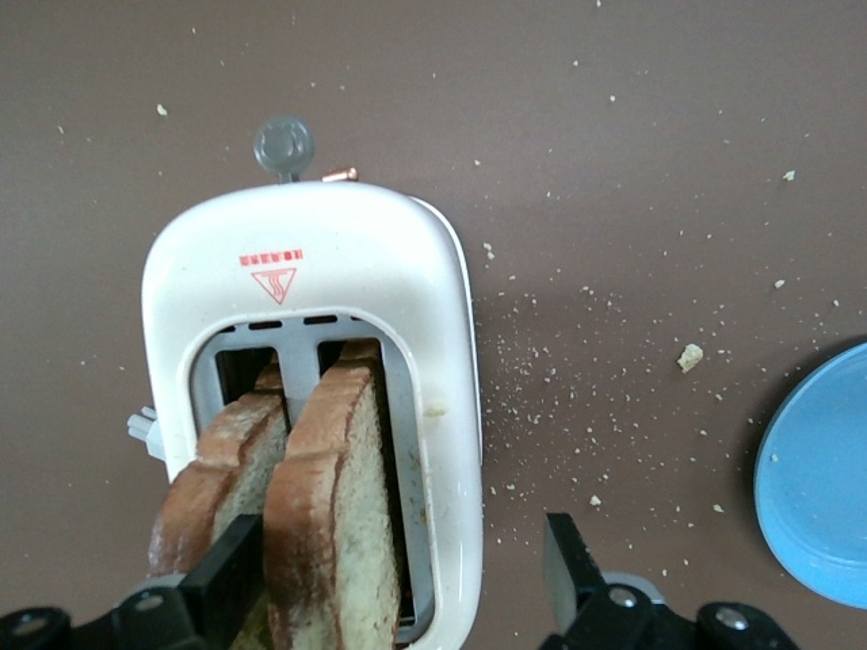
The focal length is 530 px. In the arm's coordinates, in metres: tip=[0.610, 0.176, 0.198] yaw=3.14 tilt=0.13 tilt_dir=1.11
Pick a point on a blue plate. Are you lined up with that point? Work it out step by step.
Blue plate: at (810, 467)
Going straight down, the gripper lands at: (418, 465)
Offset right in the image ≈ 0.257 m
Offset up in the image ≈ -0.079 m
Image right, in the arm's axes = (cos(yaw), sin(yaw)) = (cos(3.14), sin(3.14)) = (-1.000, 0.002)
Image up, in the arm's axes = (-sin(yaw), cos(yaw)) = (-0.002, -1.000)
Move = offset right × image right + offset up × image up = 0.257 × (-1.000, 0.002) + (-0.079) × (-0.002, -1.000) = (-0.257, 0.080) m
Goal = tip + move = (0.610, 0.176) + (-0.257, 0.080) = (0.353, 0.256) m
Distance to move = √((-0.257)² + 0.080²) = 0.269 m
Lined up (within 0.02 m)? 0.269 ≥ 0.02, so no
